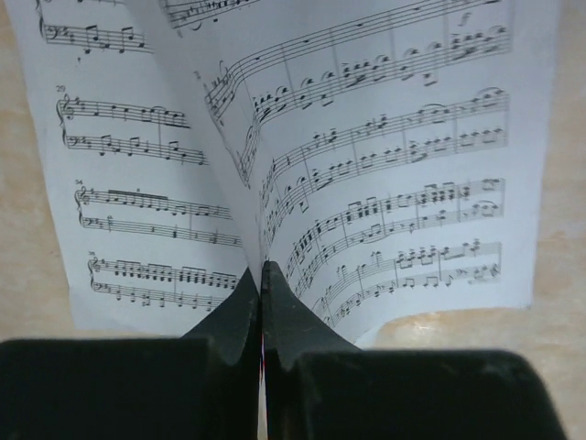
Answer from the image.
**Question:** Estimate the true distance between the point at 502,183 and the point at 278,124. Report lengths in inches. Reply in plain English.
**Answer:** Just about 4.5 inches.

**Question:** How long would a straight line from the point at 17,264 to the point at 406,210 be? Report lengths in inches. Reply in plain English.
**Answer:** About 9.9 inches.

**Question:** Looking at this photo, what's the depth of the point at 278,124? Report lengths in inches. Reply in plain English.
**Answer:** About 7.4 inches.

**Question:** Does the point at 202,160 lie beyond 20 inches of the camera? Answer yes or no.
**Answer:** no

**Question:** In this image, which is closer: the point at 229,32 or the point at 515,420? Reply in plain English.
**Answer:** The point at 515,420 is closer to the camera.

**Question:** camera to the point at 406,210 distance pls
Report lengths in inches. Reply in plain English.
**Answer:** Roughly 8.4 inches from the viewpoint.

